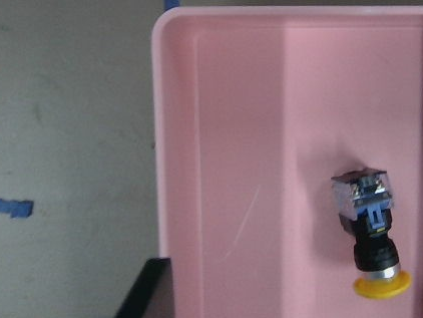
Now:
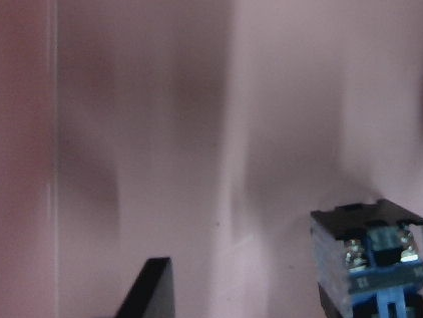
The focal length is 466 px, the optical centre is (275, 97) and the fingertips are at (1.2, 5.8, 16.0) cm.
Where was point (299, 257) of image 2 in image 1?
[327, 202]
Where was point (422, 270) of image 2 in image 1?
[386, 194]
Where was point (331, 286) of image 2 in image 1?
[345, 209]
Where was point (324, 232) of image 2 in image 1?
[339, 183]
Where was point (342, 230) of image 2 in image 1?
[348, 179]
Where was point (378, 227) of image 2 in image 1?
[364, 176]
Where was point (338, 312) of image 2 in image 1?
[349, 219]
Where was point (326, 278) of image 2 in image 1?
[342, 207]
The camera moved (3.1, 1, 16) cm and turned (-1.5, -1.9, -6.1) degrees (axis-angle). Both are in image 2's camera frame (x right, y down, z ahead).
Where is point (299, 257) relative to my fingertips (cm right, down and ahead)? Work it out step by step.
In image 1: (327, 202)
Lens distortion: small
With the camera's turn undone = (327, 202) rotated by (1.5, 1.9, 6.1) degrees = (332, 195)
Parallax in y = 195 − 257 = -62 px
Pixels from centre = 195 − 97 = 98 px
Depth = (focal length × move down − pixels from centre × move ahead) ÷ parallax = (466 × 1 − 98 × 16) ÷ (-62) = (466 − 1568) ÷ (-62) = -1102 ÷ (-62) = 17.8 cm
Right of the camera = (x − centre x) × depth ÷ focal length = (299 − 275) × 17.8 ÷ 466 = 0.9 cm
Down from the camera = (y − centre y) × depth ÷ focal length = (257 − 97) × 17.8 ÷ 466 = 6.1 cm
From the fingertips = (right, down, depth) − fingertips = (0.9, 6.1, 17.8) − (1.2, 5.8, 16.0) = (-0.3, 0.3, 1.8) cm
Is that point where the fingertips would close? no
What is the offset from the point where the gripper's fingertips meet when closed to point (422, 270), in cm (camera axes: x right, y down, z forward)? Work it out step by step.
In image 1: (386, 194)
Lens distortion: small
With the camera's turn undone = (386, 194) rotated by (1.5, 1.9, 6.1) degrees = (391, 194)
Parallax in y = 194 − 270 = -76 px
Pixels from centre = 194 − 97 = 97 px
Depth = (focal length × move down − pixels from centre × move ahead) ÷ parallax = (466 × 1 − 97 × 16) ÷ (-76) = (466 − 1552) ÷ (-76) = -1086 ÷ (-76) = 14.3 cm
Right of the camera = (x − centre x) × depth ÷ focal length = (422 − 275) × 14.3 ÷ 466 = 4.5 cm
Down from the camera = (y − centre y) × depth ÷ focal length = (270 − 97) × 14.3 ÷ 466 = 5.3 cm
From the fingertips = (right, down, depth) − fingertips = (4.5, 5.3, 14.3) − (1.2, 5.8, 16.0) = (3.3, -0.5, -1.7) cm
Is that point where the fingertips would close? maybe
